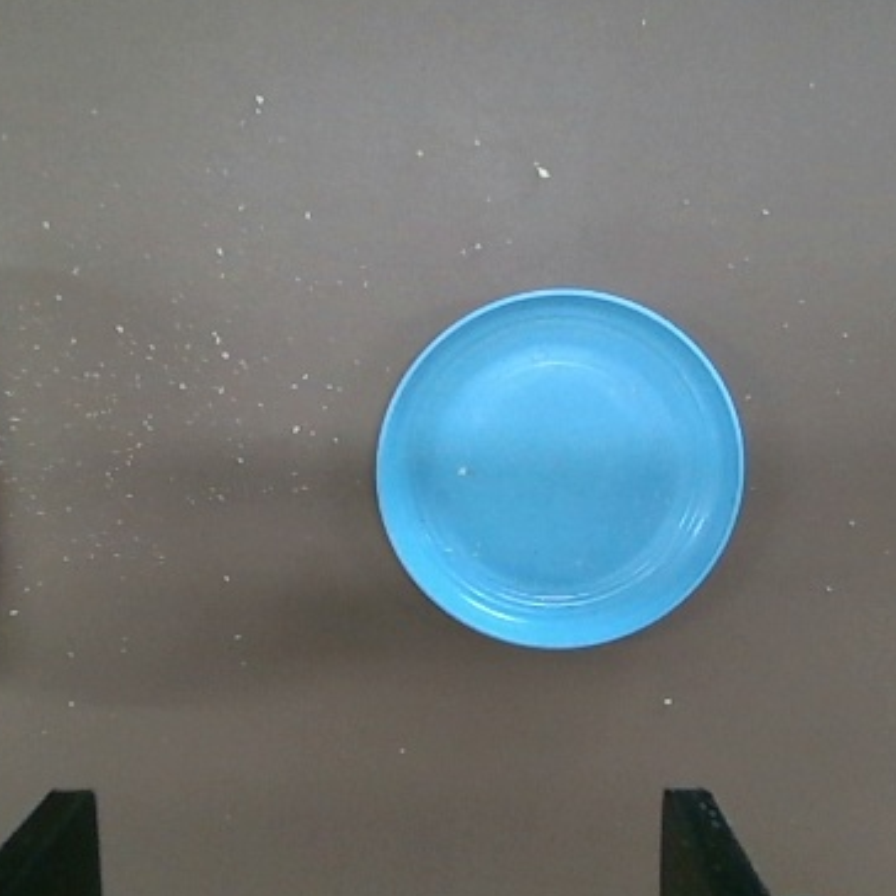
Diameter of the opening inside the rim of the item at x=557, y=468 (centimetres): 18.5
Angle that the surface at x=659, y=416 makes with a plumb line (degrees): 80
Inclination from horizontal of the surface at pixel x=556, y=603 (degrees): 24
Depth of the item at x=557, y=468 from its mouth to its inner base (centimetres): 1.7
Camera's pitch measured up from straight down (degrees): 10
